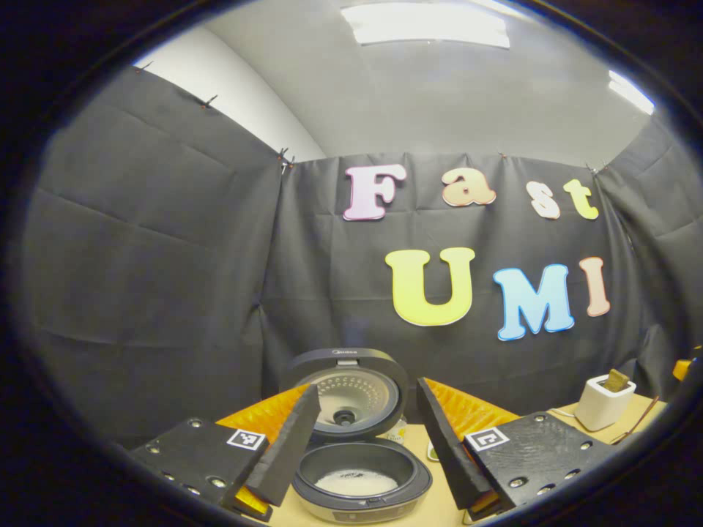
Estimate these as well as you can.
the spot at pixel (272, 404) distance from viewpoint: 12 cm
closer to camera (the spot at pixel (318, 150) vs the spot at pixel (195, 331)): The spot at pixel (195, 331)
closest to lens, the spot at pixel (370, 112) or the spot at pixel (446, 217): The spot at pixel (446, 217)
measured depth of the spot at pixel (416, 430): 58 cm
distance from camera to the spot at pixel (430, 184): 104 cm
